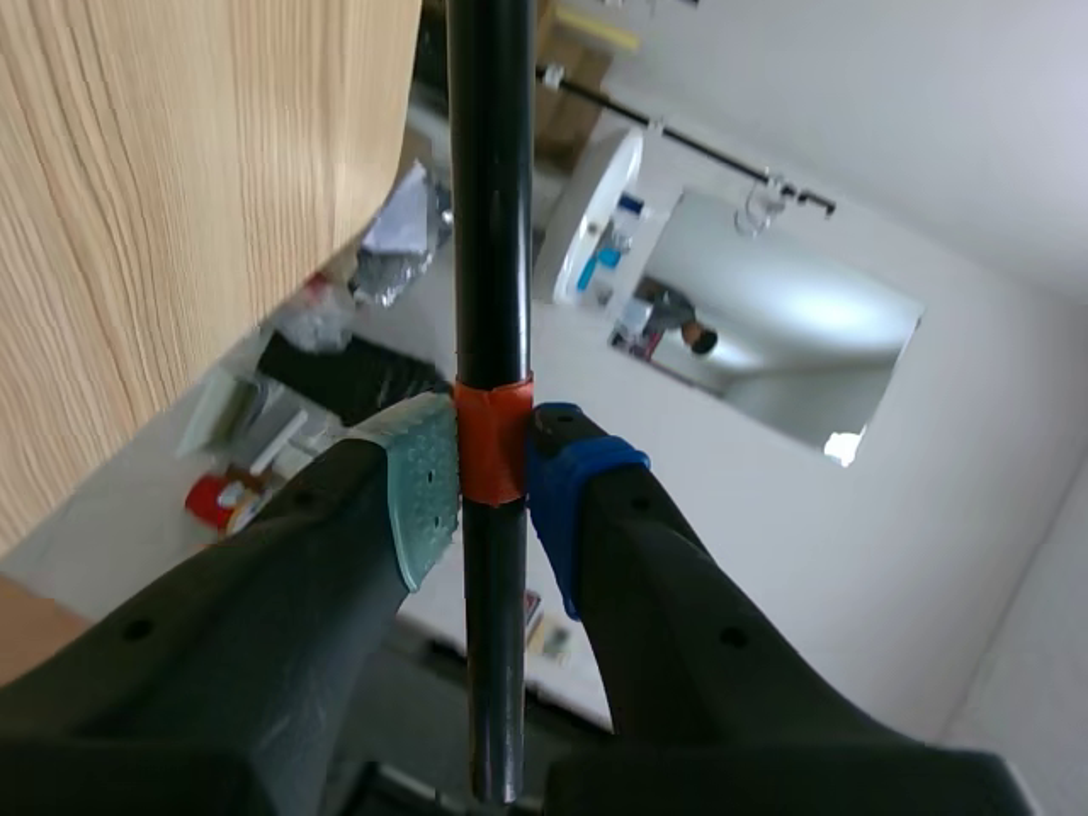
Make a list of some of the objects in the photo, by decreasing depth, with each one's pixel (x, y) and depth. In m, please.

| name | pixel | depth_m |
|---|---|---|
| rectangular wall mirror | [808, 345] | 2.235 |
| black cloth | [356, 383] | 2.022 |
| clear plastic bag | [403, 242] | 1.871 |
| clear plastic bag | [320, 317] | 1.823 |

